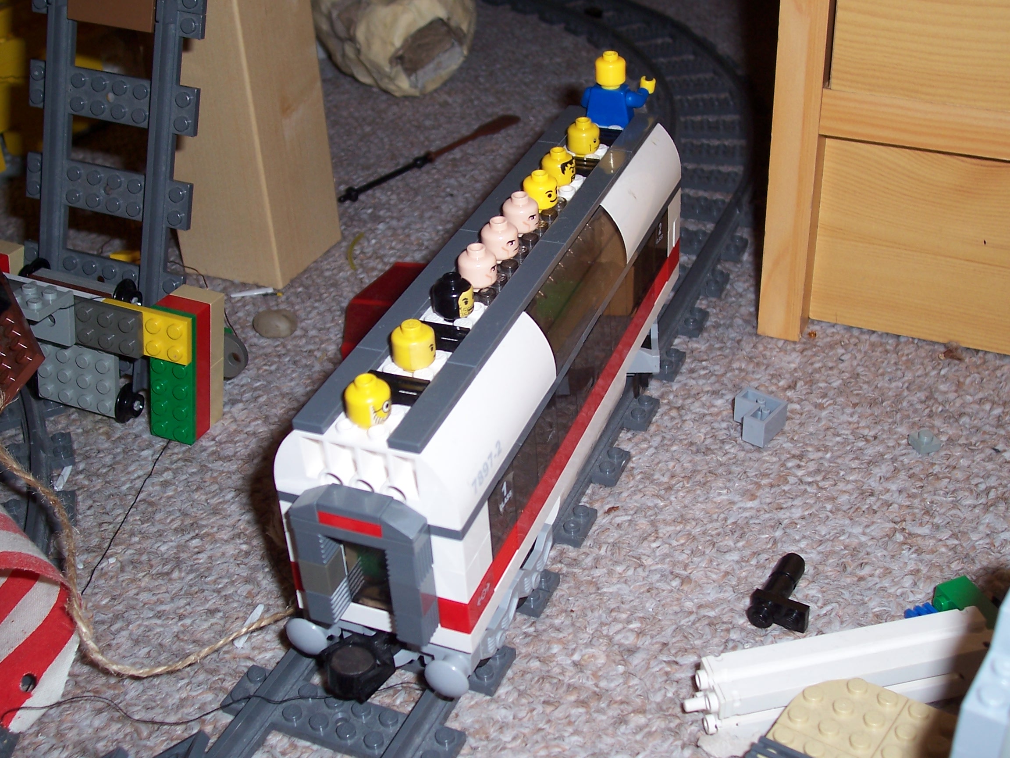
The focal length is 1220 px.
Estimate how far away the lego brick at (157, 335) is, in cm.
41.1
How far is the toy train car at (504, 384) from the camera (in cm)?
36.6
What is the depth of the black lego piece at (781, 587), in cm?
35.9
